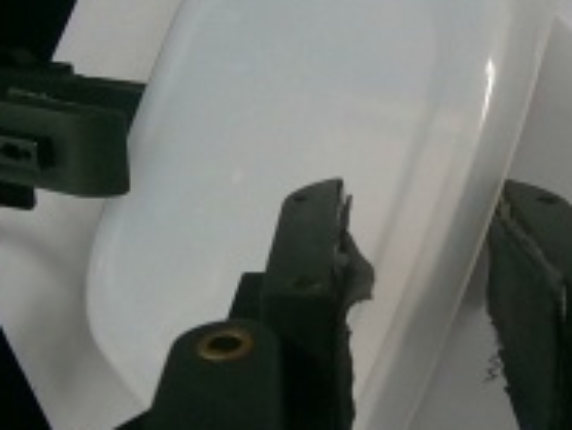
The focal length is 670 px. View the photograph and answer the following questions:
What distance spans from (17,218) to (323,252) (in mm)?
422

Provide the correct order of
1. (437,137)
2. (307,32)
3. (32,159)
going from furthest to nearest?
1. (32,159)
2. (307,32)
3. (437,137)

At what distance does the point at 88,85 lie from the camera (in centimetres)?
21.5

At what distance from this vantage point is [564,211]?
0.280 ft

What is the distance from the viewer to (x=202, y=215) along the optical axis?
15.5cm

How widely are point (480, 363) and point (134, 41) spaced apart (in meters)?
0.326

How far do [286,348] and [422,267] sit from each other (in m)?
0.033

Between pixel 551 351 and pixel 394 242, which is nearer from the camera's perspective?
pixel 551 351

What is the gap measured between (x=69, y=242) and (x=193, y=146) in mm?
242

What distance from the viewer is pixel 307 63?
136mm

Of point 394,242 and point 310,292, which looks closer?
point 310,292

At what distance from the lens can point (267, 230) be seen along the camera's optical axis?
0.391 ft

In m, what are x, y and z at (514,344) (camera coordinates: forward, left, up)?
(0.084, -0.029, -0.017)

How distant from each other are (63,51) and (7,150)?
0.321 m

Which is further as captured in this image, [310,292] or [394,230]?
[394,230]

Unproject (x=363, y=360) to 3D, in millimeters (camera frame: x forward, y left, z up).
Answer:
(104, -12, -22)

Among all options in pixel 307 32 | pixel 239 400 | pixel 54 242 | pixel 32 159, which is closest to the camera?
pixel 239 400

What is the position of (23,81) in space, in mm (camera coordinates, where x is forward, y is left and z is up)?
(226, 83, 43)

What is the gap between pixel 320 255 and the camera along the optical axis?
0.263ft

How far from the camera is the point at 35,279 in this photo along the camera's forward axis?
0.409 m

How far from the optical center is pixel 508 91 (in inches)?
3.82

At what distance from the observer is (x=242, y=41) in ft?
0.523

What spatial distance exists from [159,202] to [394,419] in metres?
0.092
